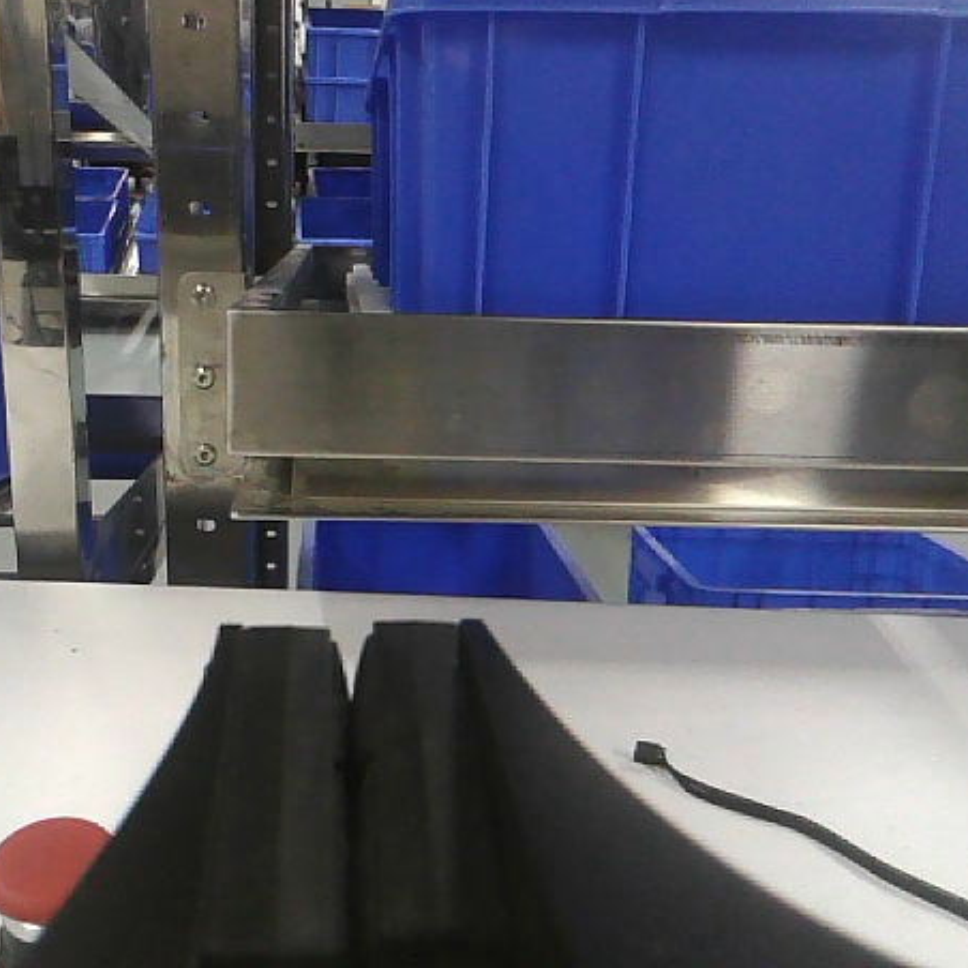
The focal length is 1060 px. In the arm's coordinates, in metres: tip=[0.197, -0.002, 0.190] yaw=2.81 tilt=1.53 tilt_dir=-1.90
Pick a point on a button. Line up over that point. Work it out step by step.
Button: pixel (46, 872)
Spot straight below the gripper: (344, 682)
Offset right in the picture ≈ -0.073 m
Offset up in the picture ≈ 0.123 m (measured in the arm's xy plane; from this camera angle, the point appears below the landing spot)
Picture right, in the arm's axes = (cos(yaw), sin(yaw)) = (cos(2.81), sin(2.81)) = (-0.946, 0.326)
Picture up, in the arm's axes = (-sin(yaw), cos(yaw)) = (-0.326, -0.946)
Move = offset right × picture right + offset up × picture up = -0.073 × (-0.946, 0.326) + 0.123 × (-0.326, -0.946) = (0.029, -0.140) m
Goal = tip + move = (0.197, -0.002) + (0.029, -0.140) = (0.226, -0.142) m
Length of the move = √(0.029² + (-0.140)²) = 0.143 m
Lined up before the move (within 0.02 m)? 0.143 ≥ 0.02, so no
